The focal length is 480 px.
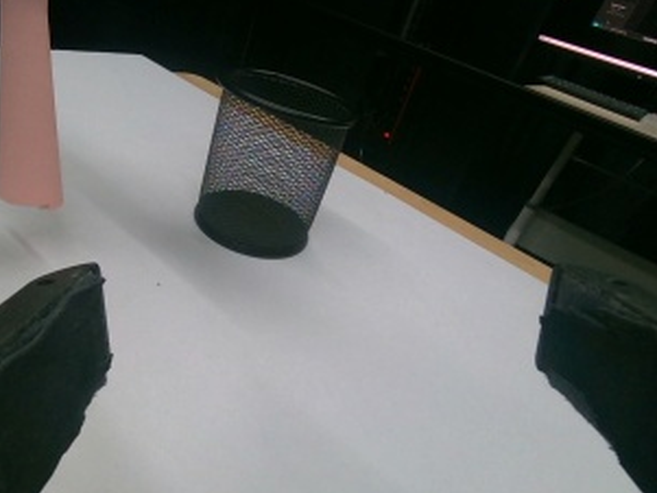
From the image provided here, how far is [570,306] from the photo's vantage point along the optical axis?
3.35 inches

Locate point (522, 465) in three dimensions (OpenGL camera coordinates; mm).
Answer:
(91, -104, -232)

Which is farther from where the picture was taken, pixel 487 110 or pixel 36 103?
pixel 487 110

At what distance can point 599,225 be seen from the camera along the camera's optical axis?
1.64 metres

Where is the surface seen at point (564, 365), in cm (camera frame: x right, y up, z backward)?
(4.1, -2.1, -8.7)

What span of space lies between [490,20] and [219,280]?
1.53m

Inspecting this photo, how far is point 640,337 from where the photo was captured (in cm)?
7.2

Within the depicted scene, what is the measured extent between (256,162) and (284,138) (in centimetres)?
2.3

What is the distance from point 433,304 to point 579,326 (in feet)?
0.83

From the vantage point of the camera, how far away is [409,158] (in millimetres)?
1858

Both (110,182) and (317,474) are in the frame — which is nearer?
(317,474)

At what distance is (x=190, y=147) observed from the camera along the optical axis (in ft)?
1.39

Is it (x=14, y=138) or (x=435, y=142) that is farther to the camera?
(x=435, y=142)

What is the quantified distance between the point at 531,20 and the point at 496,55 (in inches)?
4.93

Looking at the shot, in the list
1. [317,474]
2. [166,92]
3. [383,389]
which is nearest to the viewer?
[317,474]

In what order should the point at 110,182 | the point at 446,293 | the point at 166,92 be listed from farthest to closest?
the point at 166,92
the point at 446,293
the point at 110,182

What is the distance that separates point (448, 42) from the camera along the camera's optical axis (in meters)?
1.60

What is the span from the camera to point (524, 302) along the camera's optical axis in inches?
15.01

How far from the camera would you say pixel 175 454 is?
173 millimetres

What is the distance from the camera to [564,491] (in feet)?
0.75

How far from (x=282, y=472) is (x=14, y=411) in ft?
0.47

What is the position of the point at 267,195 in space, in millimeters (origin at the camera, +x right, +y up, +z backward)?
(-38, 31, -287)

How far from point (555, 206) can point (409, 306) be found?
1550 millimetres
